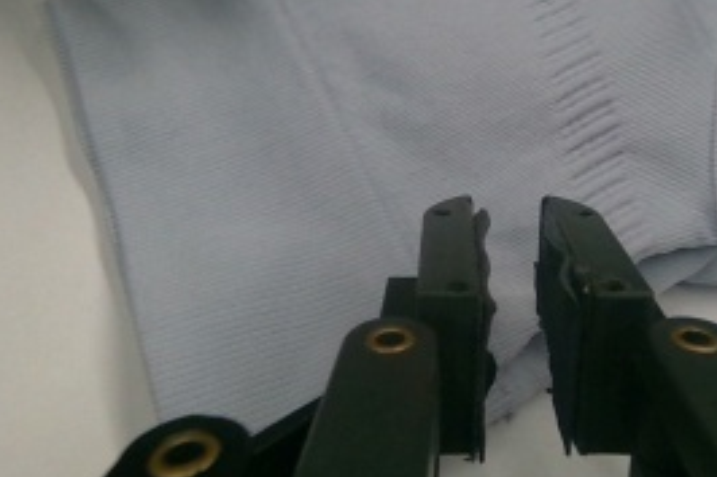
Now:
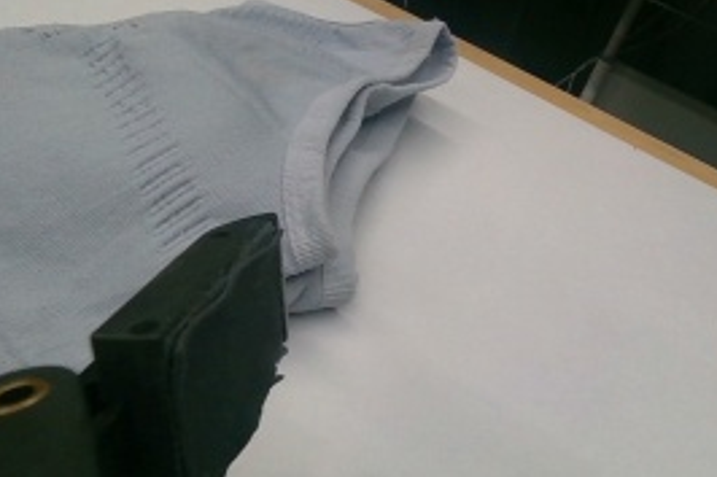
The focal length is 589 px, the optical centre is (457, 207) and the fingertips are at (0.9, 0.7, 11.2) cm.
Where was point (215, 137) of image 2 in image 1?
[640, 48]
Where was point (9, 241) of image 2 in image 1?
[420, 139]
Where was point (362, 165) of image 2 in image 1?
out of view
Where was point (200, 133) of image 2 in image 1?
[625, 41]
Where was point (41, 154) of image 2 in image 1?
[457, 43]
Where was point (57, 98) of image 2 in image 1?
out of view
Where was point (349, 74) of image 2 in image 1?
out of view
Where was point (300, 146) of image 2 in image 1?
out of view
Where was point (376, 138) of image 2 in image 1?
out of view
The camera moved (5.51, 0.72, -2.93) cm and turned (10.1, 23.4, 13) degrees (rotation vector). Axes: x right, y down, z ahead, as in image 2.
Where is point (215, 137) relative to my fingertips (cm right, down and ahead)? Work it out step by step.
Match in image 1: (640, 48)
Lens distortion: small
Without the rotation = (640, 48) rotated by (-10.1, -23.4, -13) degrees = (367, 151)
Parallax in x = 367 - 215 = 152 px
Pixels from centre = 367 - 457 = -90 px
Depth = (focal length * move right - pixels from centre * move ahead) / parallax = (589 * 5.51 - (-90) * (-2.93)) / 152 = (3245.39 - 263.7) / 152 = 2981.69 / 152 = 19.6 cm
Right of the camera = (x - centre x) * depth / focal length = (215 - 457) * 19.6 / 589 = -8.1 cm
Down from the camera = (y - centre y) * depth / focal length = (137 - 207) * 19.6 / 589 = -2.3 cm
Offset = (right, down, depth) - fingertips = (-8.1, -2.3, 19.6) - (0.9, 0.7, 11.2) = (-9.0, -3.0, 8.4) cm
If I closed now, would that point be between the fingertips? no
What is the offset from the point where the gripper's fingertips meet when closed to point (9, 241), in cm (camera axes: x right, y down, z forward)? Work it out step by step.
Match in image 1: (420, 139)
Lens distortion: small
Without the rotation = (420, 139) rotated by (-10.1, -23.4, -13) degrees = (155, 283)
Parallax in x = 155 - 9 = 146 px
Pixels from centre = 155 - 457 = -302 px
Depth = (focal length * move right - pixels from centre * move ahead) / parallax = (589 * 5.51 - (-302) * (-2.93)) / 146 = (3245.39 - 884.86) / 146 = 2360.53 / 146 = 16.2 cm
Right of the camera ~ -12.5 cm
Down from the camera ~ 0.9 cm
Offset = (right, down, depth) - fingertips = (-12.5, 0.9, 16.2) - (0.9, 0.7, 11.2) = (-13.4, 0.2, 5.0) cm
If I closed now, would that point be between the fingertips? no
